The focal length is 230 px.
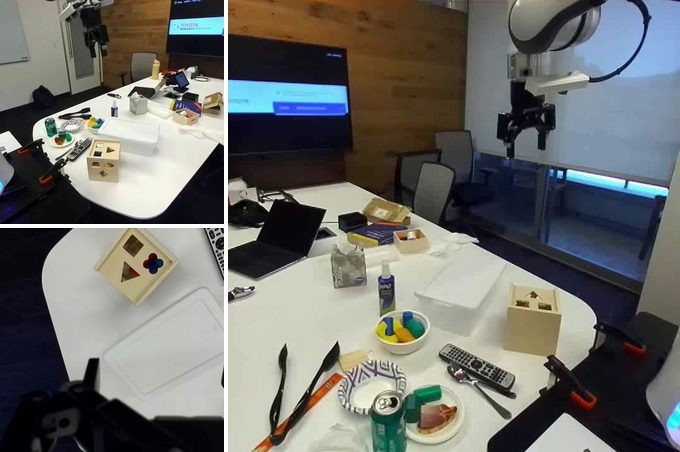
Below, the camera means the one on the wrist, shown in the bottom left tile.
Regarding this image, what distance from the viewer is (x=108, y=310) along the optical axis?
71.4cm

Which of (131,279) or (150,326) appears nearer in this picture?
(131,279)

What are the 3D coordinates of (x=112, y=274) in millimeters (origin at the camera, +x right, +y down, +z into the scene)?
(0, -153, 540)

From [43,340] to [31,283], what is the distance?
421mm

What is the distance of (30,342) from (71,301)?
1141 mm

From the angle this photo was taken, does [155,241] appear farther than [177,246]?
No

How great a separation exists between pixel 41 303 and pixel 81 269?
39.60 inches

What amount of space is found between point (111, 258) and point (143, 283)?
3.64 inches

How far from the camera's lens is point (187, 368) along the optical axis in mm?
626

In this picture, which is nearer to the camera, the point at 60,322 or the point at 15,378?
the point at 60,322

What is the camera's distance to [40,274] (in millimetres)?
1512

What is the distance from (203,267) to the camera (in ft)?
2.014

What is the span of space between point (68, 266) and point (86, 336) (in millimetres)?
228

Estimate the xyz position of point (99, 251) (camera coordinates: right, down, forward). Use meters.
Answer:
(-0.034, -0.251, 0.646)

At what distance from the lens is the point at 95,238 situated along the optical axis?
0.635 meters

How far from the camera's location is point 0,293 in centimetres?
162.3

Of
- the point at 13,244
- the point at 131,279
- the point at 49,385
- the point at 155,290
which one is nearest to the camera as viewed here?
the point at 131,279

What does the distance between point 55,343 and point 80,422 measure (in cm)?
164.2

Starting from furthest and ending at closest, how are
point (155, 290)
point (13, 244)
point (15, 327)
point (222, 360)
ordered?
point (15, 327), point (13, 244), point (155, 290), point (222, 360)

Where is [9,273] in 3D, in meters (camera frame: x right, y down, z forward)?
(-0.685, -0.449, 1.549)

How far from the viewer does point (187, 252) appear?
1.986ft

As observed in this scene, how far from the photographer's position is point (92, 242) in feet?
2.101

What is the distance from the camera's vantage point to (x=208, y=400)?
0.773m
